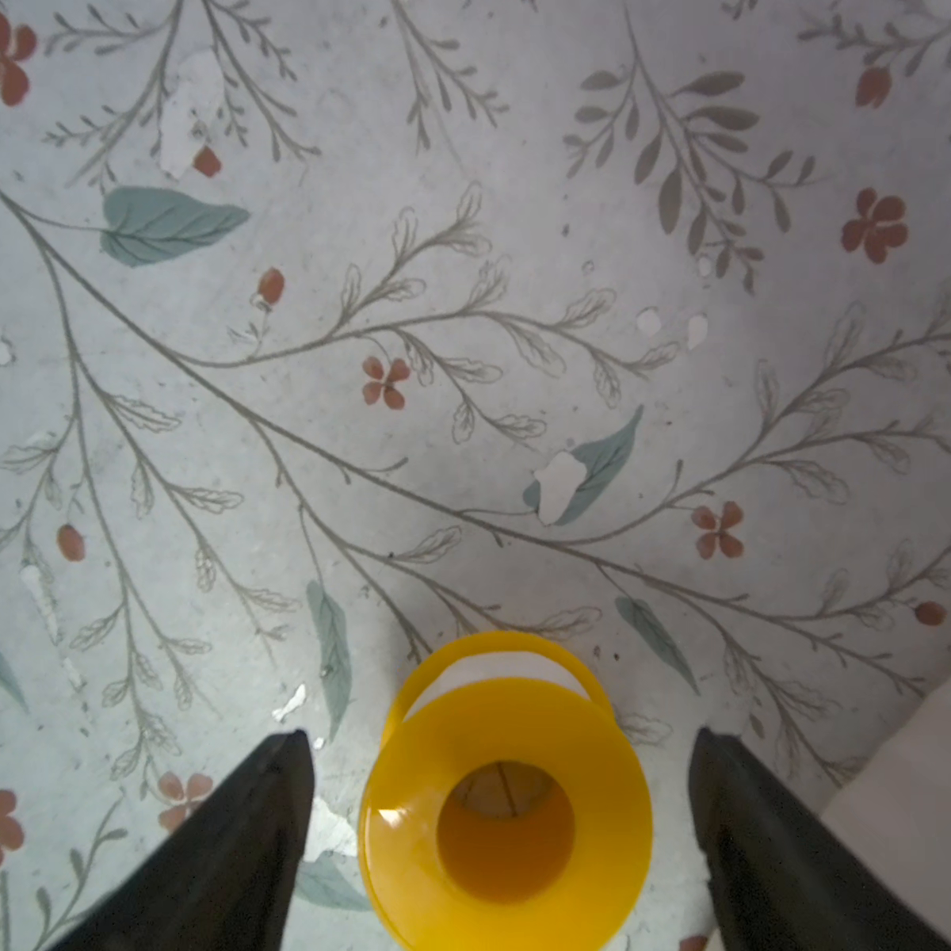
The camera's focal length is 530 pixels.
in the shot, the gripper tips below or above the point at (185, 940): above
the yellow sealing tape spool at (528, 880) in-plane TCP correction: right 0.006 m, then down 0.034 m
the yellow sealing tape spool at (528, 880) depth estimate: 0.111 m
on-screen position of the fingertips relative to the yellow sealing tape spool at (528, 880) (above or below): above
